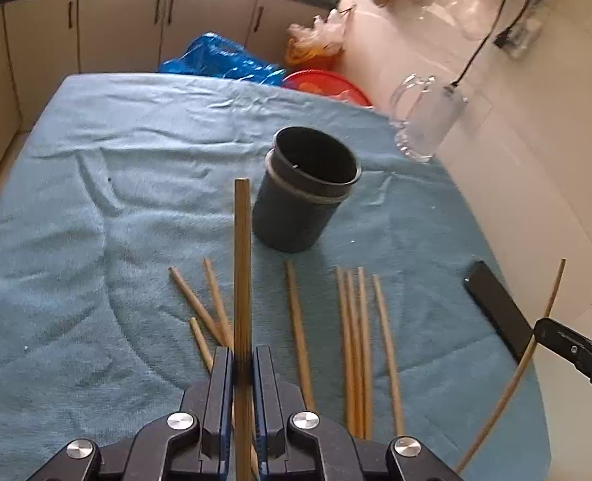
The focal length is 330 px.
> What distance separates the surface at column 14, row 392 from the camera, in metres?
The depth is 0.157 metres.
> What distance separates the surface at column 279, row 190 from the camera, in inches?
Close to 10.9 inches.
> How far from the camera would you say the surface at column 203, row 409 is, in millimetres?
It's roughly 80 millimetres from the lens.
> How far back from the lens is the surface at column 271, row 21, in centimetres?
I'd estimate 118.8 centimetres.
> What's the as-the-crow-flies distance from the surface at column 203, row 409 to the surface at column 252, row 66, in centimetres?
Just about 84.9 centimetres.
